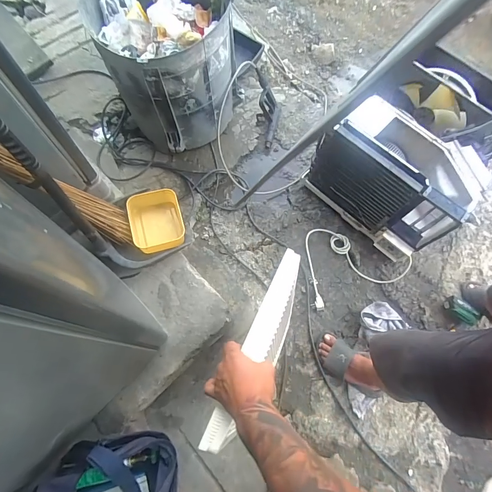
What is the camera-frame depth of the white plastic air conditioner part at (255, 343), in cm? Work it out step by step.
Edges: (299, 258), (213, 454)
True span across the line of sight ~ 38.4 cm
Apparent span = sqrt((299 - 213)**2 + (454 - 258)**2) = 214 px
Focal length ~ 320 px
Distance from the camera = focal length * true span / apparent span = 320 * 38.4 / 214 = 57.4 cm
